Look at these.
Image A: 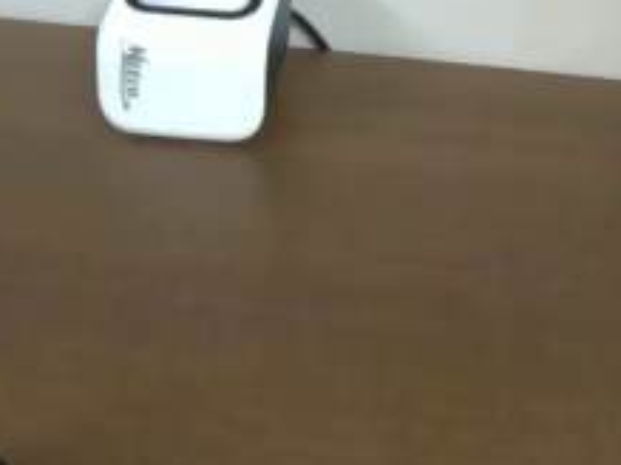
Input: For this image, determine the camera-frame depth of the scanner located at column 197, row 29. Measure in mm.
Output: ~492mm.
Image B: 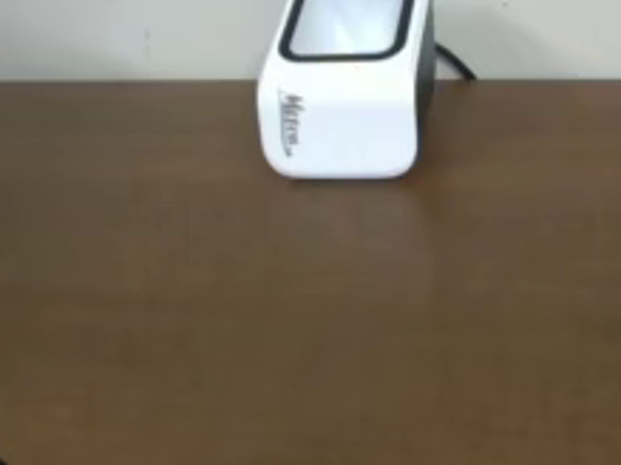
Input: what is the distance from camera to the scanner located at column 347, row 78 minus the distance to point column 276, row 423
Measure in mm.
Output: ~132mm.
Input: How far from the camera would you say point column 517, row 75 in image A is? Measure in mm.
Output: ~605mm.
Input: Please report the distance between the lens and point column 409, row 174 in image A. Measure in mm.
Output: ~492mm.
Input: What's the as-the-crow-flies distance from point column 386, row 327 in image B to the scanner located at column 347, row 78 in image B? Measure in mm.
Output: ~156mm.
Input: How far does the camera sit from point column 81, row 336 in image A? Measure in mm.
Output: ~385mm.
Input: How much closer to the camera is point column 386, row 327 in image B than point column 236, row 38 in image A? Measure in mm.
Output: 76mm.
